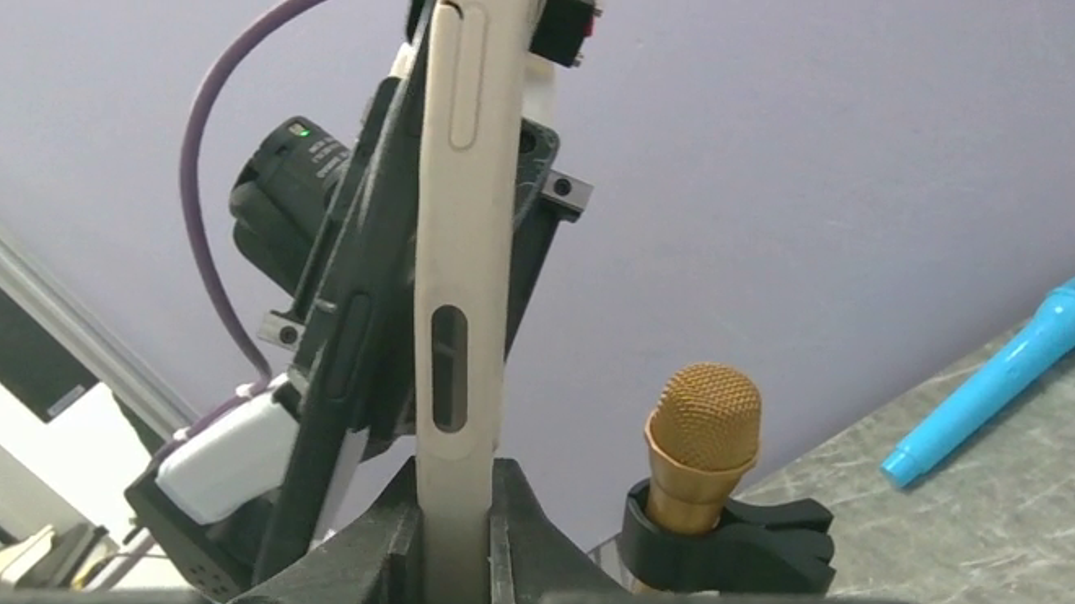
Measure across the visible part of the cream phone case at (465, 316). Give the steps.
Real span ≈ 1.3 cm
Endpoints: (415, 312), (506, 320)
Span in pixels = √((506 - 415)² + (320 - 312)²) = 91 px
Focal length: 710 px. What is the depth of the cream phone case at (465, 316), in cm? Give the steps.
Distance = focal length × real span / span in pixels = 710 × 1.3 / 91 = 10.1 cm
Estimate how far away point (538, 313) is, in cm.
72.0
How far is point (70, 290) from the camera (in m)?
0.729
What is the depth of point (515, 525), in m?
0.103
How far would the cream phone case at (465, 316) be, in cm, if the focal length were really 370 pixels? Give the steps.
Distance = focal length × real span / span in pixels = 370 × 1.3 / 91 = 5.3 cm
